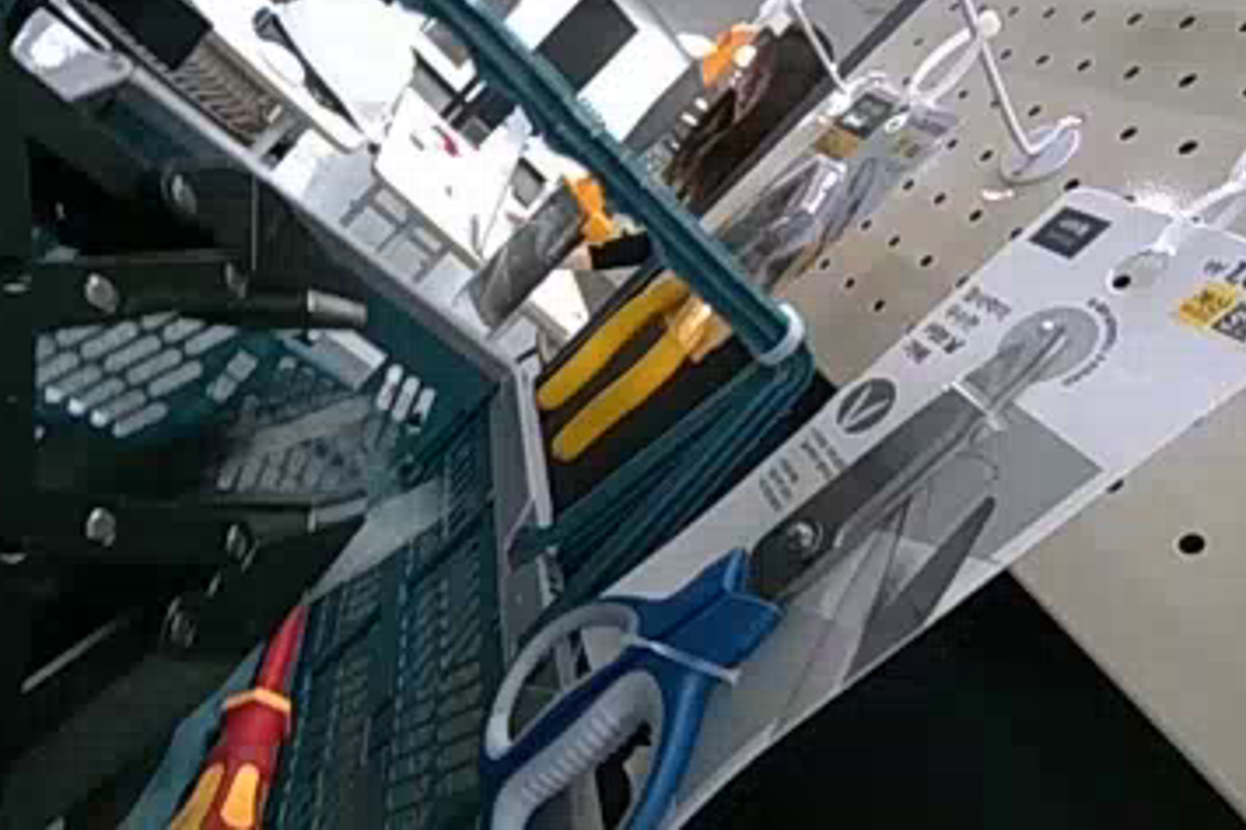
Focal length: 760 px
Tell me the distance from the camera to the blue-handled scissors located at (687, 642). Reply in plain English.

From the viewpoint of this photo, the blue-handled scissors located at (687, 642) are 188 mm away.

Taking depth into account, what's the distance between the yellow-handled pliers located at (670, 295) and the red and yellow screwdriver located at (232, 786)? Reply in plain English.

The vector from the yellow-handled pliers located at (670, 295) to the red and yellow screwdriver located at (232, 786) has a length of 252 mm.

